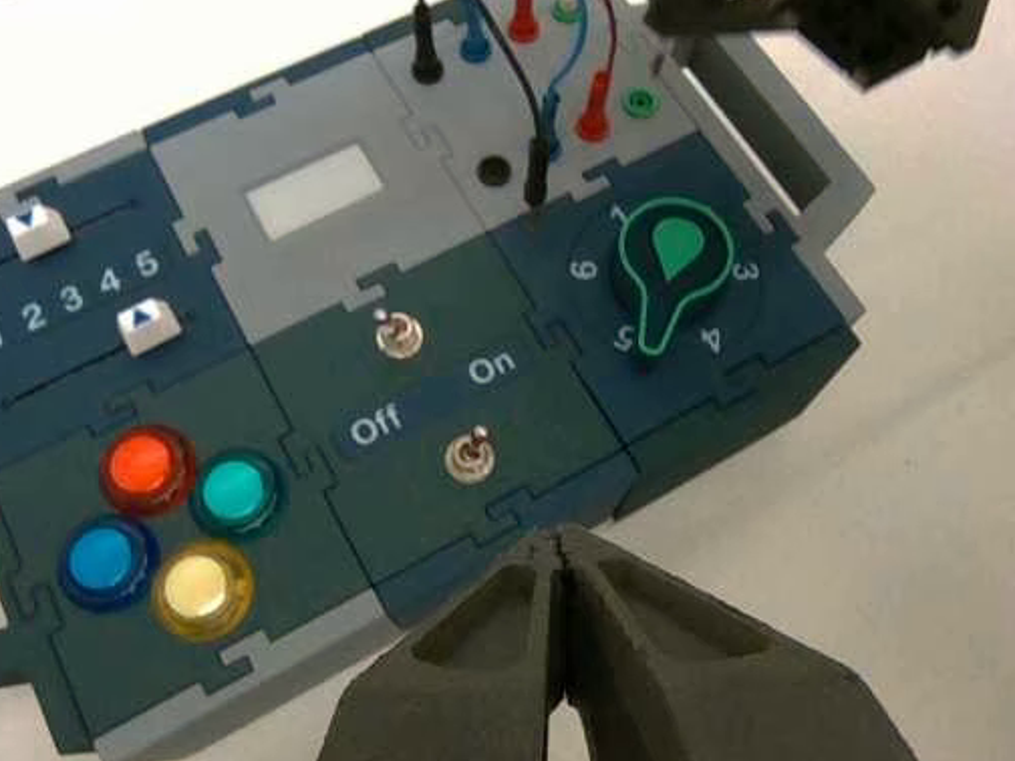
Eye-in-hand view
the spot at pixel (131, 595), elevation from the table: 9.0 centimeters.
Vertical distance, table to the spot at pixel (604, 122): 9.2 centimeters.
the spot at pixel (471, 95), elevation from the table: 8.8 centimeters.
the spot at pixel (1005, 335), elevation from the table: 0.0 centimeters.
